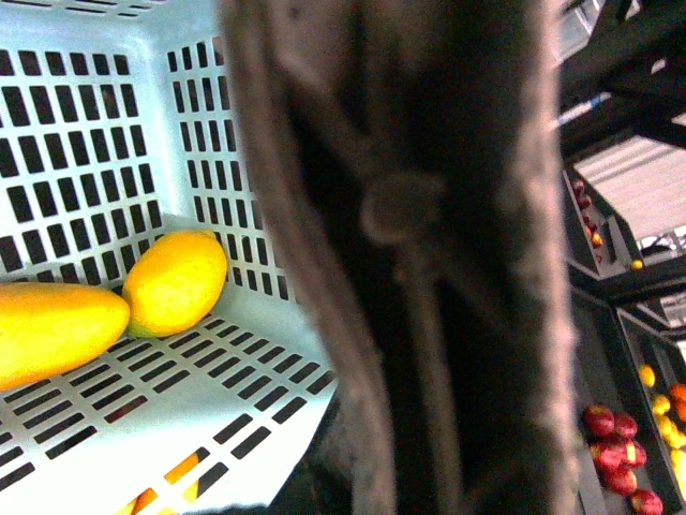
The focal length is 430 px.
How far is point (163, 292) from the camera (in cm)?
27.9
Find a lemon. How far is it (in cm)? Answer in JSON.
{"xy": [173, 287], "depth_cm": 28.0}
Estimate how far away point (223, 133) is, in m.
0.287
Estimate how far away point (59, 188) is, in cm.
26.8
